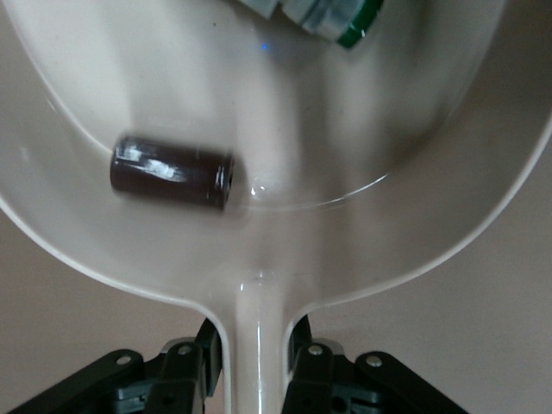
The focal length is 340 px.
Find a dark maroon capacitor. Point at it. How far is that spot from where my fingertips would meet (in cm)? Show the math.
Where the fingertips would meet: pixel (257, 337), depth ≈ 16.4 cm
Dark maroon capacitor: pixel (171, 171), depth ≈ 16.7 cm
Forward = object depth - fingertip depth = 16.7 - 16.4 = 0.3 cm
Right of the fingertips ≈ -4.4 cm
Down from the fingertips ≈ -8.2 cm
Total distance = √(forward² + right² + down²) = √(0.3² + (-4.4)² + (-8.2)²) = 9.3 cm
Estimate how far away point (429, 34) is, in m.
0.148
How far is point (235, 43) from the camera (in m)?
0.149
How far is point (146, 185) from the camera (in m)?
0.168
